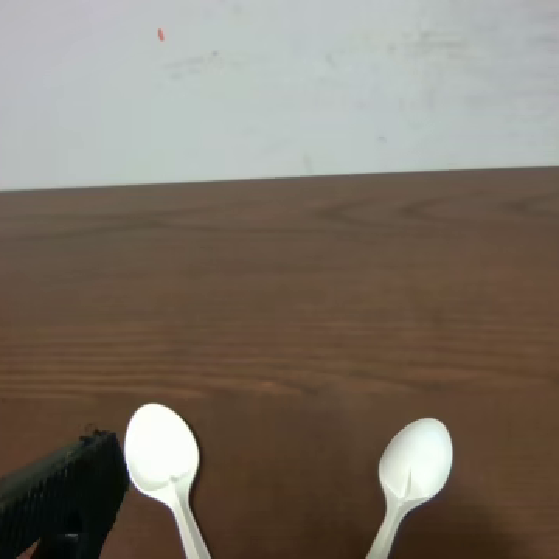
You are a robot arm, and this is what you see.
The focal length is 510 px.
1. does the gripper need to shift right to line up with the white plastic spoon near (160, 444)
no
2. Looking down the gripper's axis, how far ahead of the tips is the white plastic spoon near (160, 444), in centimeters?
14.6
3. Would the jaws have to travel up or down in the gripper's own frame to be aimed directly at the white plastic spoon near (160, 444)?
down
